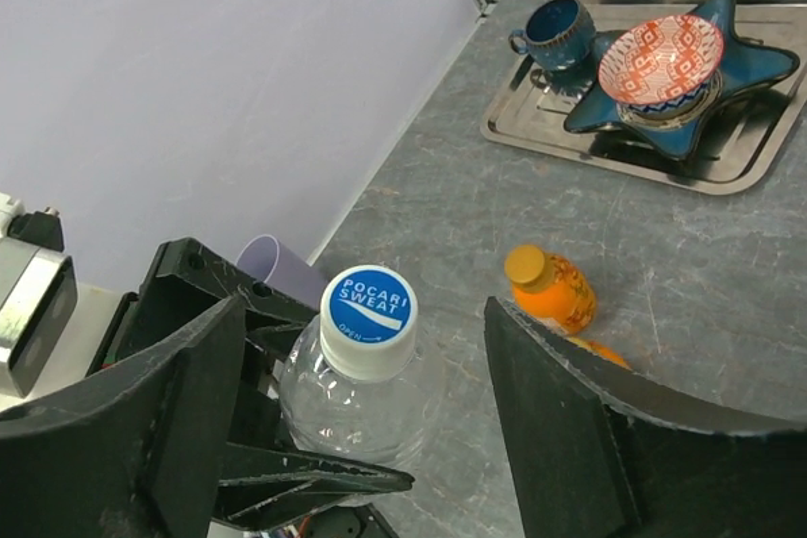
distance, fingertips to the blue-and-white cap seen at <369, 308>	13 mm.
